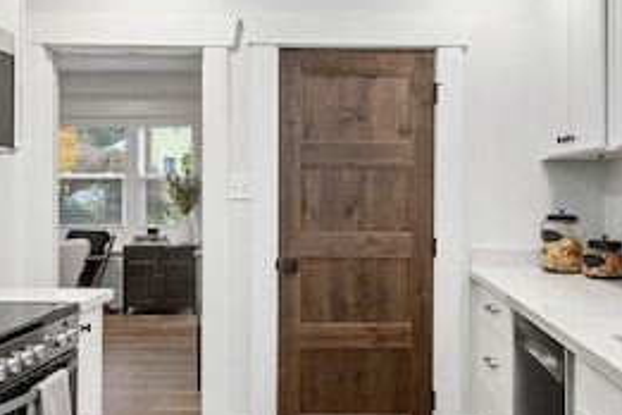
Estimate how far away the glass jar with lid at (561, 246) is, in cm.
347.5
